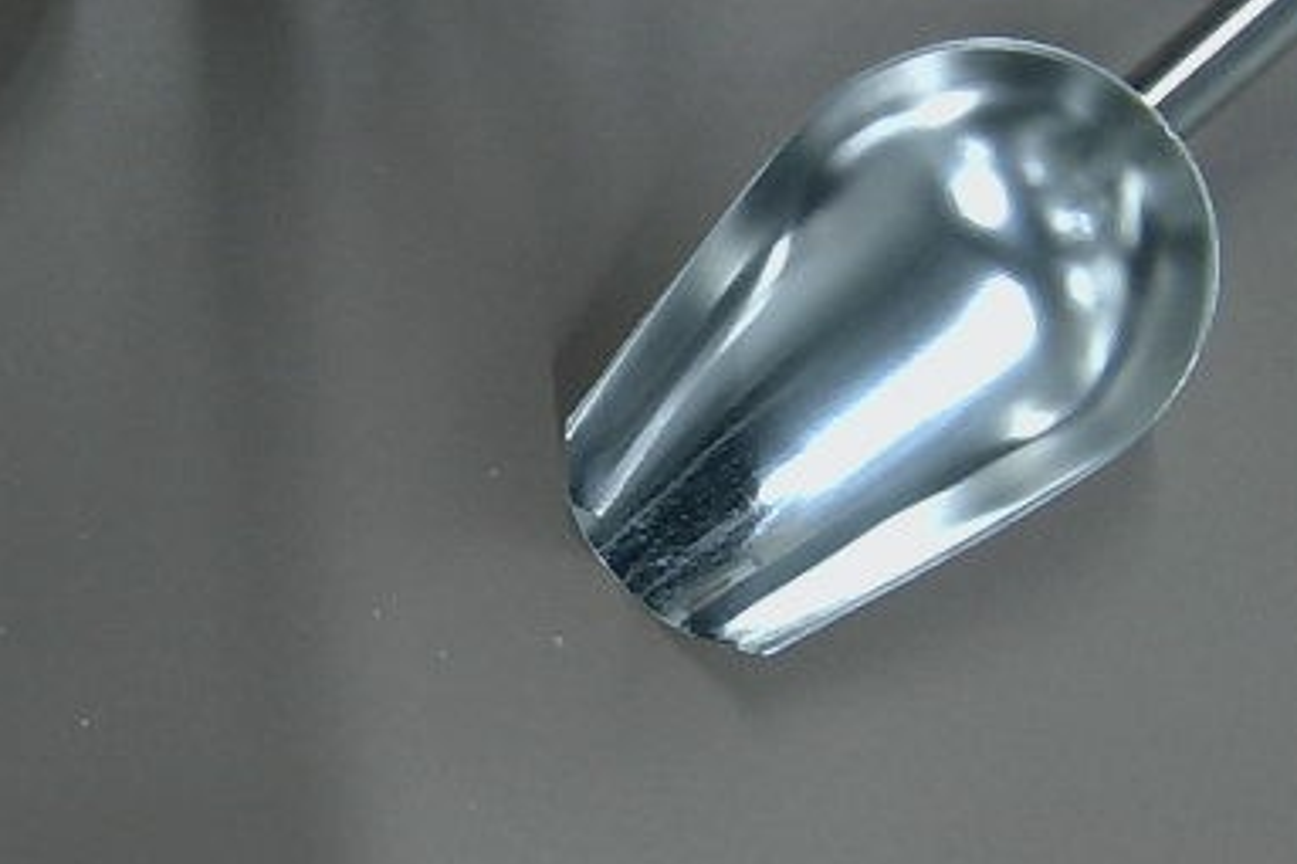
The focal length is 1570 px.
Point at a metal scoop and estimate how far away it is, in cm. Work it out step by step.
Pixel: (902, 350)
Edge pixels: (970, 37), (1184, 379)
Size in the image = sqrt((1184 - 970)**2 + (379 - 37)**2) = 403 px
Real size ~ 8.5 cm
Depth = focal length * real size / size in the image = 1570 * 8.5 / 403 = 33.1 cm
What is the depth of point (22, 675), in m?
0.380
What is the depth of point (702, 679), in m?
0.372
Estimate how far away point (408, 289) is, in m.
0.377
